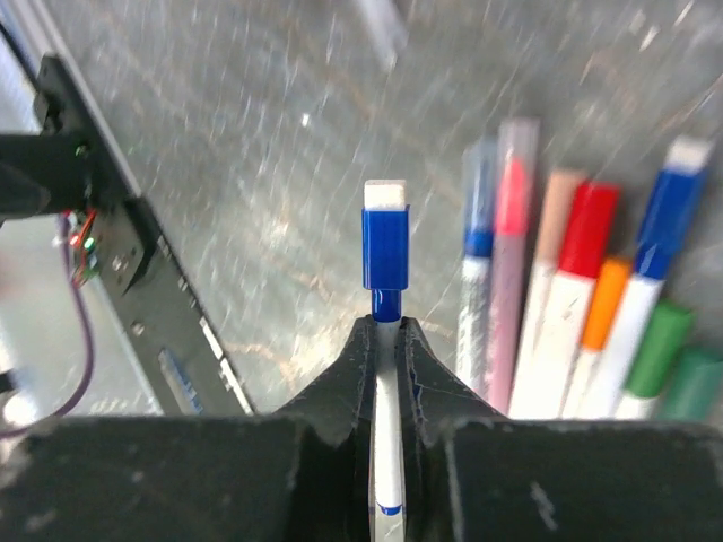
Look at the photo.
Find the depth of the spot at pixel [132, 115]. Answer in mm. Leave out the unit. 354
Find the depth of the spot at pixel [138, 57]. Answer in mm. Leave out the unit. 334
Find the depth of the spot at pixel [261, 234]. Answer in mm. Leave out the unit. 281
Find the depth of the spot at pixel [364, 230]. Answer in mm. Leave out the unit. 135
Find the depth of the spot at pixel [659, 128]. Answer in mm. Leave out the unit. 141
